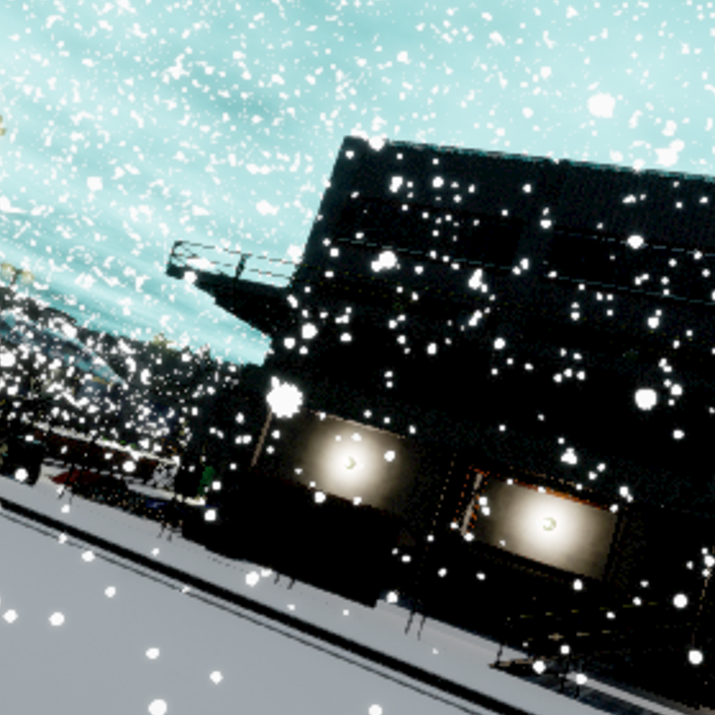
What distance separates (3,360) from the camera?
9.89m

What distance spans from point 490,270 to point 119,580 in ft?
55.6

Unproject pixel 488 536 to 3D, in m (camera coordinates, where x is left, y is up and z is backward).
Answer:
(-4.08, -5.47, -24.88)

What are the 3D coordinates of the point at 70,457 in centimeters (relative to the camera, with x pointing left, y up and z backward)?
(1128, -398, -3379)

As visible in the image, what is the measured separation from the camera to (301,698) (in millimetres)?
10355

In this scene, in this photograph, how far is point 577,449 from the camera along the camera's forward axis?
23112 mm

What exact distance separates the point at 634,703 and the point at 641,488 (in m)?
6.17

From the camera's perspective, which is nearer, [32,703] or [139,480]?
[32,703]

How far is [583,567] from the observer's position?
924 inches

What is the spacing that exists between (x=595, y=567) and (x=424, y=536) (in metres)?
5.35

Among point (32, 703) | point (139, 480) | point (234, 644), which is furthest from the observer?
point (139, 480)

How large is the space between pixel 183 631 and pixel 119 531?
271 inches

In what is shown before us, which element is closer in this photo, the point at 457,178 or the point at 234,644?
the point at 234,644

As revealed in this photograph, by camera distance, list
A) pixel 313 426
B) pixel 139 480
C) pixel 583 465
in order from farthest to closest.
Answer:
pixel 139 480
pixel 313 426
pixel 583 465

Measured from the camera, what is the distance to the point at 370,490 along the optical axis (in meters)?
26.9

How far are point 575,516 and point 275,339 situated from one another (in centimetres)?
1231

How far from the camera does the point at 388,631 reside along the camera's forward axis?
16.0 metres

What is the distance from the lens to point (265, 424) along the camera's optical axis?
2909 centimetres

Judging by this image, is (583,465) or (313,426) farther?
(313,426)

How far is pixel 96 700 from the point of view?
8064 millimetres

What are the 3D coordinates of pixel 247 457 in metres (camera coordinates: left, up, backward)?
(3.70, -3.47, -28.98)

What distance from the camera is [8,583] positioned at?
11.7 metres

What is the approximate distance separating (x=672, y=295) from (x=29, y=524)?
18.6m
